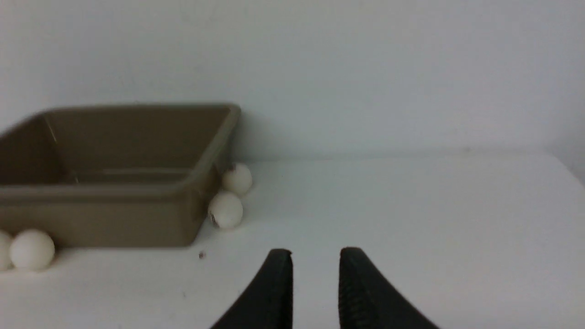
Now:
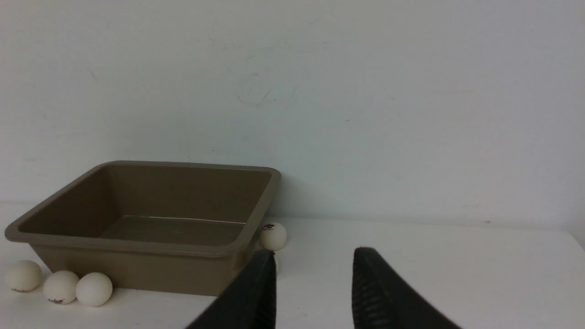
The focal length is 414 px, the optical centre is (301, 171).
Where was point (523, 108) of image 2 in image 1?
[503, 16]
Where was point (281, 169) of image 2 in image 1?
[241, 103]
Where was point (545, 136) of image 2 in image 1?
[526, 47]
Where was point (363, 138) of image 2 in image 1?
[329, 64]
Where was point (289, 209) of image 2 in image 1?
[255, 152]
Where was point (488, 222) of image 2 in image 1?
[468, 149]
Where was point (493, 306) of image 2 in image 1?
[478, 230]
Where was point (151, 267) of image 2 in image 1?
[95, 218]
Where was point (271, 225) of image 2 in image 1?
[234, 167]
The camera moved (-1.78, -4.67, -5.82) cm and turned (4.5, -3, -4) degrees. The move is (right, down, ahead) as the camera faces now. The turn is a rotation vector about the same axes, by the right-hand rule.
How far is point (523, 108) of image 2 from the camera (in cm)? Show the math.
Match in image 1: (503, 16)
Lens distortion: small
Corrected for the turn = (503, 16) rotated by (-4.5, 3, 4) degrees = (534, 63)
Disparity in y = 63 - 108 = -45 px
Pixels from centre = 63 - 171 = -108 px
Depth = (focal length * move down - pixels from centre * move ahead) / disparity = (414 * (-4.67) - (-108) * (-5.82)) / (-45) = (-1933.38 - 628.56) / (-45) = -2561.94 / (-45) = 56.9 cm
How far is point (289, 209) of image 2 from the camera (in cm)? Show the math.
Match in image 1: (255, 152)
Lens distortion: small
Corrected for the turn = (255, 152) rotated by (-4.5, 3, 4) degrees = (277, 182)
Disparity in y = 182 - 209 = -27 px
Pixels from centre = 182 - 171 = 11 px
Depth = (focal length * move down - pixels from centre * move ahead) / disparity = (414 * (-4.67) - 11 * (-5.82)) / (-27) = (-1933.38 - (-64.02)) / (-27) = -1869.36 / (-27) = 69.2 cm
